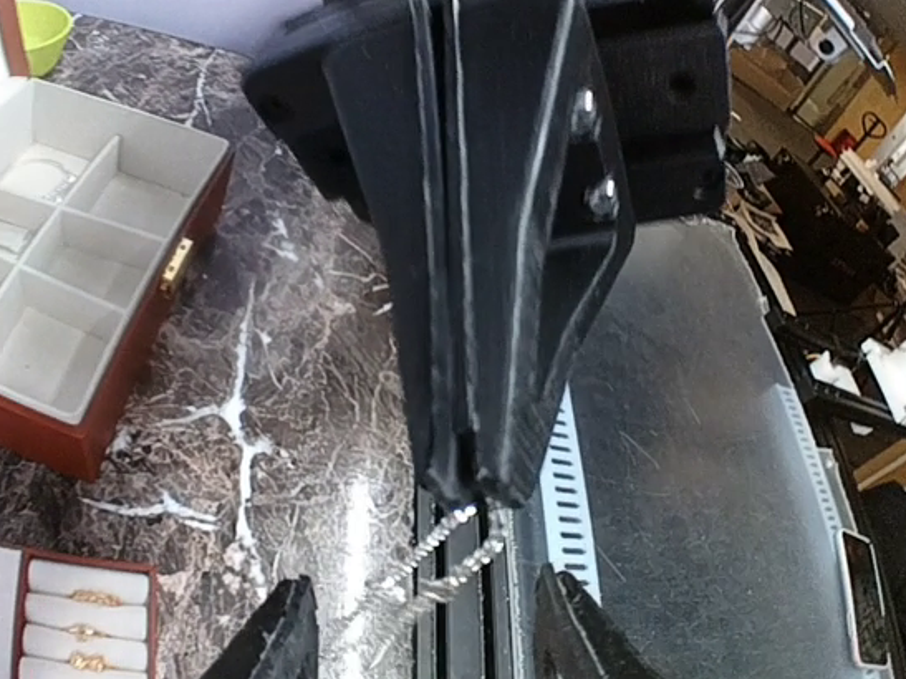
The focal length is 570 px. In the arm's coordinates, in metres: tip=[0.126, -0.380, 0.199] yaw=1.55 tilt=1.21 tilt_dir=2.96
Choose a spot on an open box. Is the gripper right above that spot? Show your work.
Open box: pixel (14, 398)
Going straight down, the gripper lands at: (264, 675)
Offset right in the image: about -0.135 m
Offset up in the image: about 0.082 m
Image right, in the arm's axes = (cos(yaw), sin(yaw)) = (cos(1.55), sin(1.55)) = (0.021, 1.000)
Image up, in the arm's axes = (-sin(yaw), cos(yaw)) = (-1.000, 0.021)
Move = offset right * image right + offset up * image up = -0.135 * (0.021, 1.000) + 0.082 * (-1.000, 0.021) = (-0.085, -0.133) m
Target = tip + move = (0.126, -0.380) + (-0.085, -0.133) = (0.041, -0.513) m
Distance to move = sqrt((-0.085)^2 + (-0.133)^2) = 0.158 m
Lined up (within 0.02 m)? 0.158 >= 0.02, so no
